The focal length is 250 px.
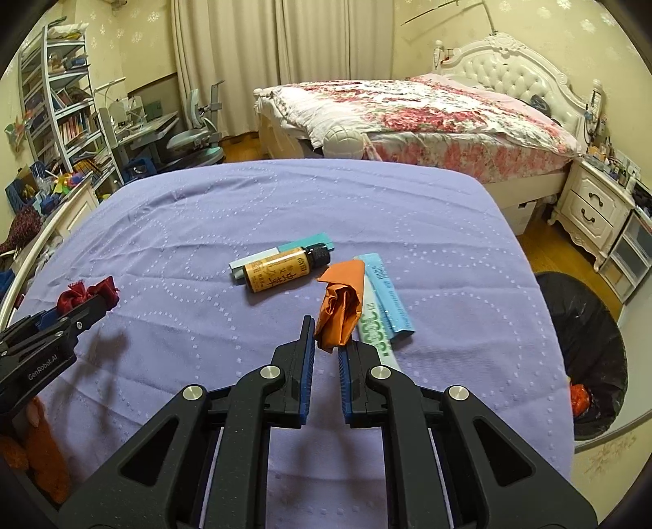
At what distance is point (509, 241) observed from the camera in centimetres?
22.2

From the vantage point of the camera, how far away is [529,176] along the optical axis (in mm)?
847

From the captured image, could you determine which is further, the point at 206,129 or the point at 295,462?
the point at 206,129

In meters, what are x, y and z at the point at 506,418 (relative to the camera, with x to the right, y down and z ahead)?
(0.115, 0.100, 0.107)

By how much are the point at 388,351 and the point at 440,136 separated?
0.668 metres

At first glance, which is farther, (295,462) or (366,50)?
(366,50)

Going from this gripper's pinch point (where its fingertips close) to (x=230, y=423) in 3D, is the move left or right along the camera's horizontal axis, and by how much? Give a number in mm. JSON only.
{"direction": "left", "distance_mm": 26}

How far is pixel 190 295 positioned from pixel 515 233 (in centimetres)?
152.8

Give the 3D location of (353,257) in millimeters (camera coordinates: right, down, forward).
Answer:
(23, -5, 219)

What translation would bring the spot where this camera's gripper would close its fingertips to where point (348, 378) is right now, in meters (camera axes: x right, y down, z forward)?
(0.006, 0.003, -0.050)

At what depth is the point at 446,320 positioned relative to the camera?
0.166 m

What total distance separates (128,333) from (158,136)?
2029mm

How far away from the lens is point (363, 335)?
0.504 feet

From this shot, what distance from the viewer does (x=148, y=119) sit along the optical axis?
1.863 meters

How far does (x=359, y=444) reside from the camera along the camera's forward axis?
4.48 inches

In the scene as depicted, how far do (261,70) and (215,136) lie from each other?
3.027 ft

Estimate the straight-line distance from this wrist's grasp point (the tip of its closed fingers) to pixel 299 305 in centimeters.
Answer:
6.1

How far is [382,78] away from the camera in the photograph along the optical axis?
244.2 centimetres

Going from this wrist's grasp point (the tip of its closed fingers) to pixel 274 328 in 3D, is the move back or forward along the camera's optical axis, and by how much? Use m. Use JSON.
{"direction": "forward", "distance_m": 0.044}

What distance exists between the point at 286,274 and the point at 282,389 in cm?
12.5

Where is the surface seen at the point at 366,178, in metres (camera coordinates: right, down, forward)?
(0.054, -0.114, 0.323)

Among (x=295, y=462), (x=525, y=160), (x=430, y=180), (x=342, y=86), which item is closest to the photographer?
(x=295, y=462)

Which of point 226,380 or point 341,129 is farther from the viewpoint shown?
point 341,129

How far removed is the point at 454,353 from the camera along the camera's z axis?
0.484 ft

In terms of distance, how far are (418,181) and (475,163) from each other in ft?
1.896

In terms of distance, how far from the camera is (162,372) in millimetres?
145

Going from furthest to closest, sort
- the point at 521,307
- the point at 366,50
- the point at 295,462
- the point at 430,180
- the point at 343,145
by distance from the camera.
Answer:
the point at 366,50 → the point at 343,145 → the point at 430,180 → the point at 521,307 → the point at 295,462
